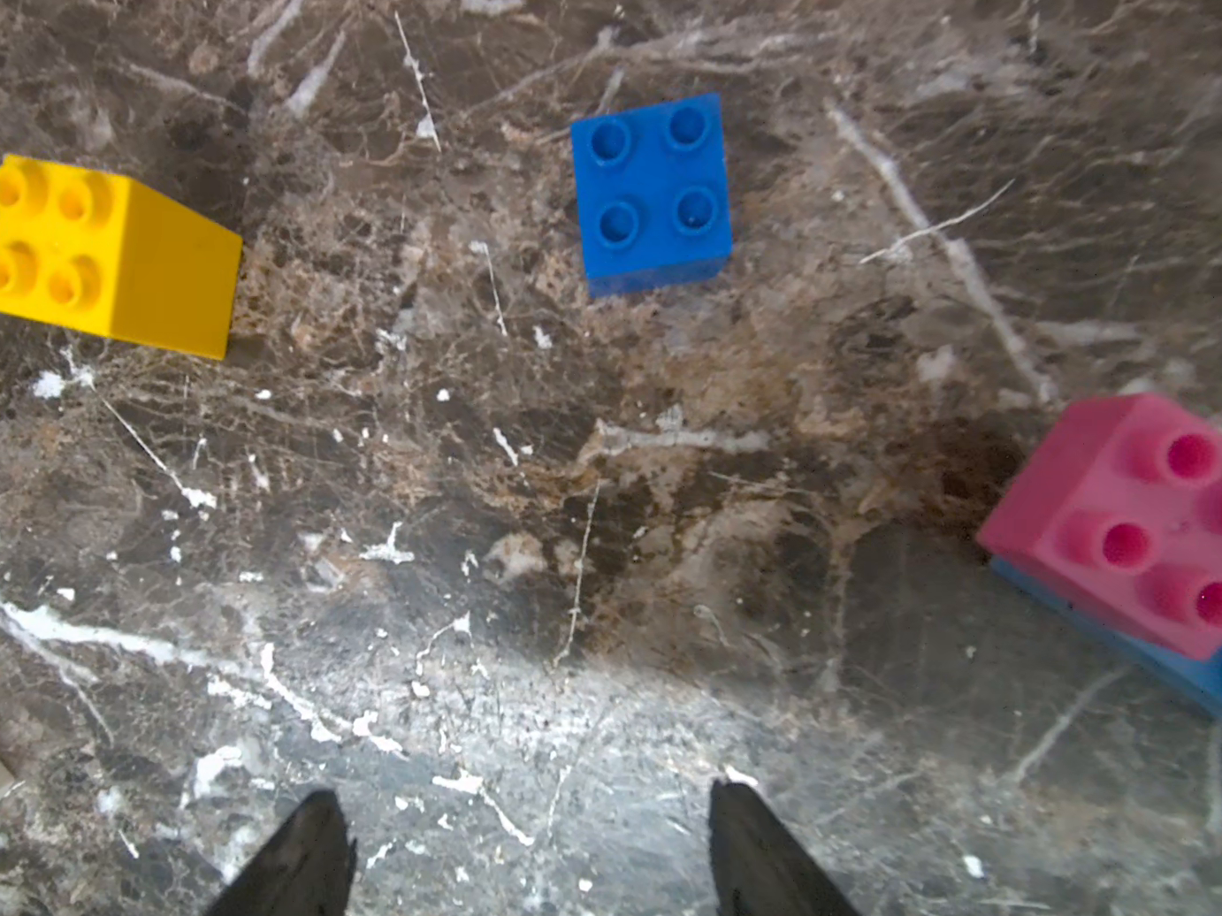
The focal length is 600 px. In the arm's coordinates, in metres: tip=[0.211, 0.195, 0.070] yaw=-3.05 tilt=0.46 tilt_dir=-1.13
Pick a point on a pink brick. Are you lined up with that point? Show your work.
Pink brick: pixel (1147, 515)
Spot straight below the gripper: (571, 678)
Error right in the image ≈ 0.102 m
Error up in the image ≈ 0.046 m
Image right, in the arm's axes = (cos(yaw), sin(yaw)) = (cos(-3.05), sin(-3.05)) = (-0.996, -0.091)
Image up, in the arm's axes = (-sin(yaw), cos(yaw)) = (0.091, -0.996)
Move = error right × image right + error up × image up = 0.102 × (-0.996, -0.091) + 0.046 × (0.091, -0.996) = (-0.097, -0.055) m
Goal = tip + move = (0.211, 0.195) + (-0.097, -0.055) = (0.114, 0.140) m
Distance to move = √((-0.097)² + (-0.055)²) = 0.112 m
Lined up (within 0.02 m)? 0.112 ≥ 0.02, so no
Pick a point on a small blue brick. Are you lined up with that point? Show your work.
Small blue brick: pixel (652, 154)
Spot straight below the gripper: (571, 678)
Error right in the image ≈ 0.018 m
Error up in the image ≈ 0.114 m
Image right, in the arm's axes = (cos(yaw), sin(yaw)) = (cos(-3.05), sin(-3.05)) = (-0.996, -0.091)
Image up, in the arm's axes = (-sin(yaw), cos(yaw)) = (0.091, -0.996)
Move = error right × image right + error up × image up = 0.018 × (-0.996, -0.091) + 0.114 × (0.091, -0.996) = (-0.008, -0.115) m
Goal = tip + move = (0.211, 0.195) + (-0.008, -0.115) = (0.203, 0.080) m
Distance to move = √((-0.008)² + (-0.115)²) = 0.115 m
Lined up (within 0.02 m)? 0.115 ≥ 0.02, so no
